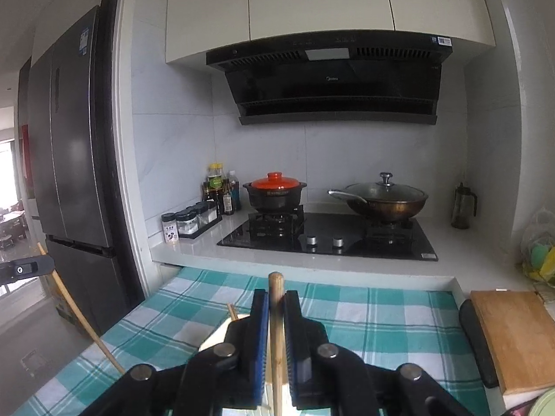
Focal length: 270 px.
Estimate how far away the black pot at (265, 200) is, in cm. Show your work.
True size ≈ 20.1 cm
Opposite edges: (248, 198), (300, 197)
Size in the image = √((300 − 248)² + (198 − 197)²) = 52 px
Distance from the camera = focal length × true size ÷ size in the image = 270 × 20.1 ÷ 52 = 104.4 cm
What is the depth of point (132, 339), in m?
0.551
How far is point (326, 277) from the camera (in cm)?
74.9
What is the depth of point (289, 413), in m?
0.339
